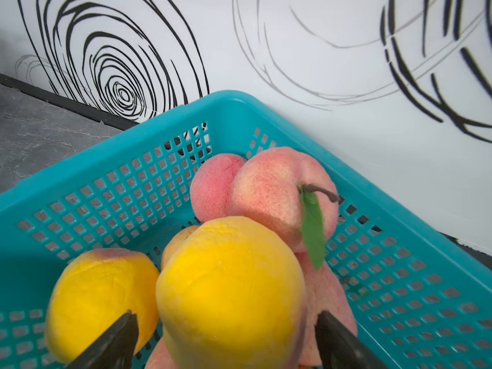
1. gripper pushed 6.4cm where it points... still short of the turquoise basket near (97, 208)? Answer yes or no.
yes
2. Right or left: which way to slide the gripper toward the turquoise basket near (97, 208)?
left
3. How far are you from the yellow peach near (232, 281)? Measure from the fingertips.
0.7in
